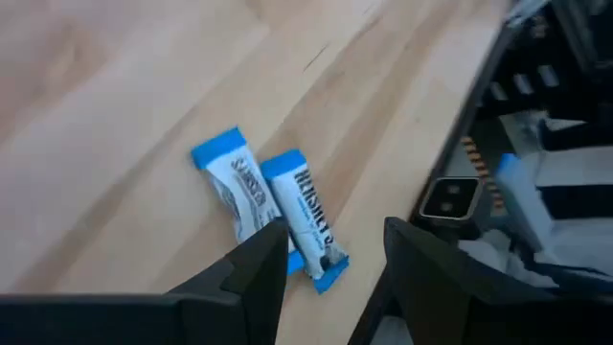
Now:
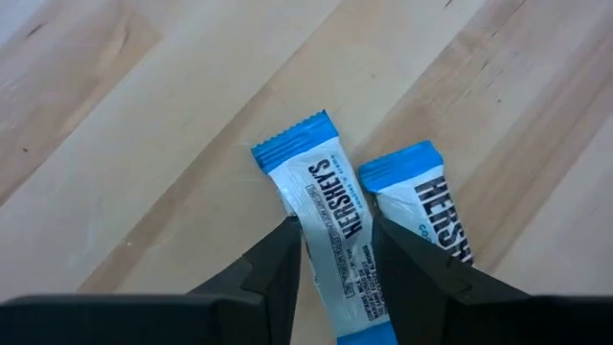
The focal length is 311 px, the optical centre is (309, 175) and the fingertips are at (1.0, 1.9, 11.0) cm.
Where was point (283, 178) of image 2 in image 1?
[216, 169]
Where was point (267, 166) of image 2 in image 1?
[203, 161]
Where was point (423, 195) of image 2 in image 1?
[298, 180]
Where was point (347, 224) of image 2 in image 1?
[258, 198]
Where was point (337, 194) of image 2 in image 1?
[250, 179]
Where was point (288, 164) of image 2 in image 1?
[217, 160]
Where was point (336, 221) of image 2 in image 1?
[252, 196]
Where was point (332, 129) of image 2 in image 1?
[243, 140]
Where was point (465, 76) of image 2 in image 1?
[315, 111]
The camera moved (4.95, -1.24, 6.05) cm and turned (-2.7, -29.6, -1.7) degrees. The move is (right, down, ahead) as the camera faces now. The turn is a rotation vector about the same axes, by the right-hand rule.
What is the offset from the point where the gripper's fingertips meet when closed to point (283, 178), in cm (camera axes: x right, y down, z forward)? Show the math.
Match in image 1: (216, 169)
Lens distortion: small
With the camera's turn undone = (216, 169) rotated by (2.7, 29.6, 1.7) degrees = (381, 154)
Parallax in x = 381 - 283 = 98 px
Pixels from centre = 381 - 309 = 72 px
Depth = (focal length * move right - pixels from centre * move ahead) / parallax = (311 * 4.95 - 72 * 6.05) / 98 = (1539.45 - 435.6) / 98 = 1103.85 / 98 = 11.3 cm
Right of the camera = (x - centre x) * depth / focal length = (283 - 309) * 11.3 / 311 = -0.9 cm
Down from the camera = (y - centre y) * depth / focal length = (178 - 175) * 11.3 / 311 = 0.1 cm
From the fingertips = (right, down, depth) - fingertips = (-0.9, 0.1, 11.3) - (1.0, 1.9, 11.0) = (-1.9, -1.8, 0.3) cm
Between the fingers? maybe
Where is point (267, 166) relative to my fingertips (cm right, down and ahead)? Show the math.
Match in image 1: (203, 161)
Lens distortion: small
With the camera's turn undone = (203, 161) rotated by (2.7, 29.6, 1.7) degrees = (369, 146)
Parallax in x = 369 - 267 = 102 px
Pixels from centre = 369 - 309 = 60 px
Depth = (focal length * move right - pixels from centre * move ahead) / parallax = (311 * 4.95 - 60 * 6.05) / 102 = (1539.45 - 363) / 102 = 1176.45 / 102 = 11.5 cm
Right of the camera = (x - centre x) * depth / focal length = (267 - 309) * 11.5 / 311 = -1.6 cm
Down from the camera = (y - centre y) * depth / focal length = (166 - 175) * 11.5 / 311 = -0.3 cm
From the fingertips = (right, down, depth) - fingertips = (-1.6, -0.3, 11.5) - (1.0, 1.9, 11.0) = (-2.6, -2.2, 0.5) cm
Between the fingers? no
